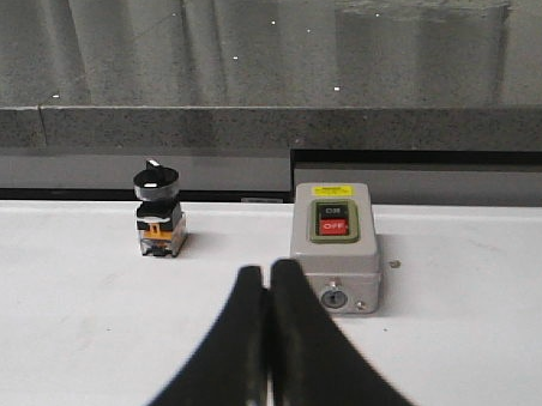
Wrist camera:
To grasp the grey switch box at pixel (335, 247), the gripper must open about 56 mm.
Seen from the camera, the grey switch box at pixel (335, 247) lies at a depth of 385 mm.
